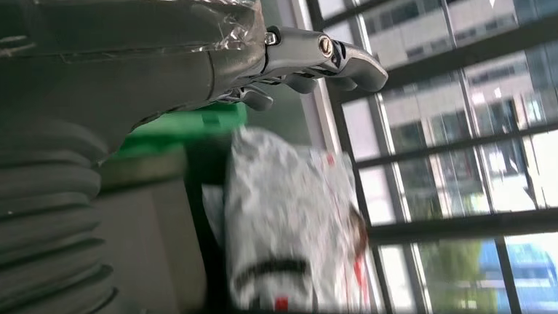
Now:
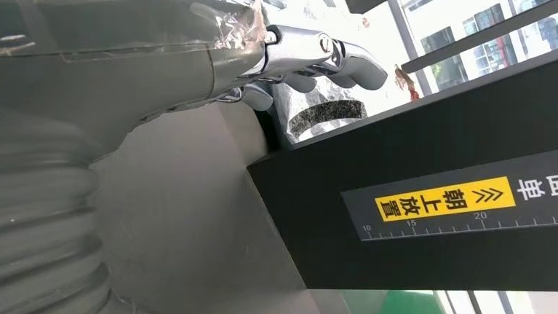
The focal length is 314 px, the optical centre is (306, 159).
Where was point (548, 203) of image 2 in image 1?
out of view
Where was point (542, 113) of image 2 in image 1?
out of view
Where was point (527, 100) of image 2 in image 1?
out of view
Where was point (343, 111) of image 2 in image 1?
[288, 267]
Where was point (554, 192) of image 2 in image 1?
out of view
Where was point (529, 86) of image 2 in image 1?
out of view
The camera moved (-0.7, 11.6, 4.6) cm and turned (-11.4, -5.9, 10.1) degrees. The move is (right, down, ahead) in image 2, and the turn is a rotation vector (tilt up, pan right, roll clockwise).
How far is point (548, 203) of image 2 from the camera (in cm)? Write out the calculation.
Match in image 1: out of view, so can't triangulate
Depth by eye ~ 19.3 cm
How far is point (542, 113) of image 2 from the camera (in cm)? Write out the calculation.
Match in image 1: out of view, so can't triangulate
Depth by eye ~ 17.8 cm
